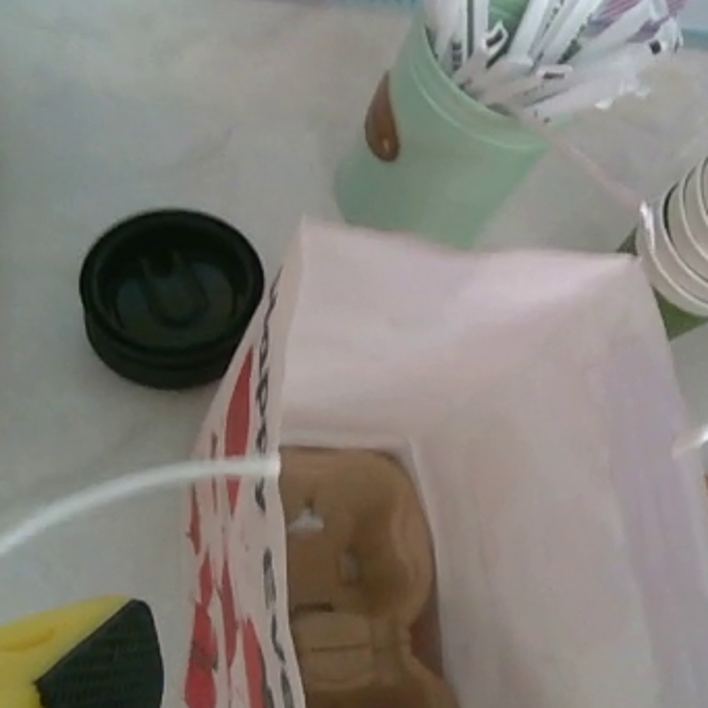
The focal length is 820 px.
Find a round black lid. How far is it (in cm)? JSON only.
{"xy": [171, 277], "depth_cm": 43.3}
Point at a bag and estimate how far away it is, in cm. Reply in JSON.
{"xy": [511, 374], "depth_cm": 33.7}
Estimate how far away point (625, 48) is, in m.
0.429
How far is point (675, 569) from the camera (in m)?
0.251
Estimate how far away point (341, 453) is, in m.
0.432
